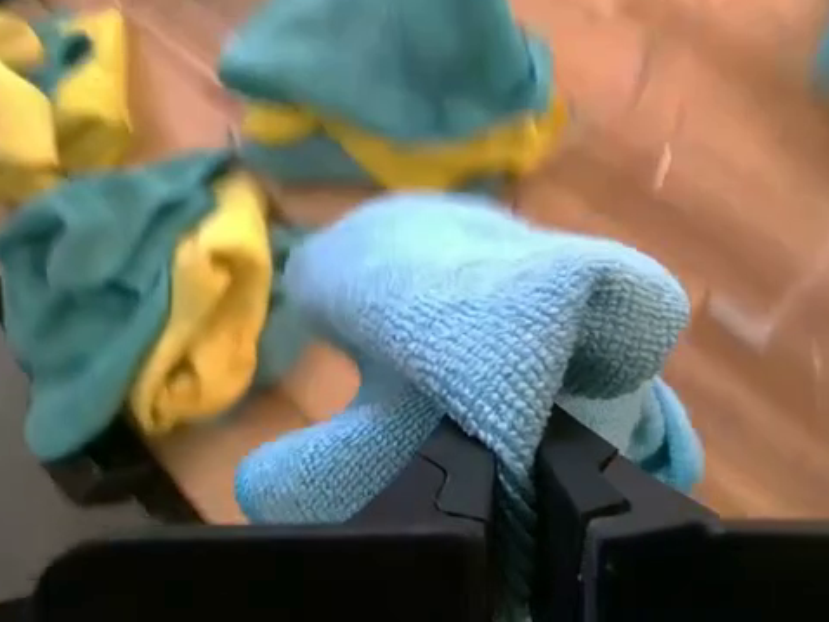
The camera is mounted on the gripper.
Which side, left or right, should the arm veer to avoid clipping the yellow towel near (x=202, y=364)?
a: left b: right
Answer: b
When the cloth near (x=85, y=243) is dragged toward the photo's centre, which side of it leads, right or left?
a: left b: right
Answer: b
